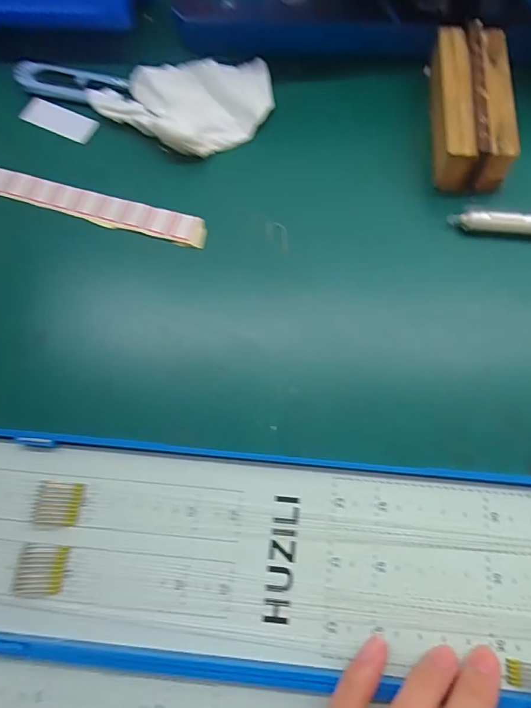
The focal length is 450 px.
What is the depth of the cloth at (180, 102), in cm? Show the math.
Opposite edges: (88, 101), (272, 82)
Actual size: about 11.3 cm
Size in pixels = sqrt((272 - 88)^2 + (101 - 82)^2) = 185 px
Depth = focal length * actual size / size in pixels = 450 * 11.3 / 185 = 27.5 cm
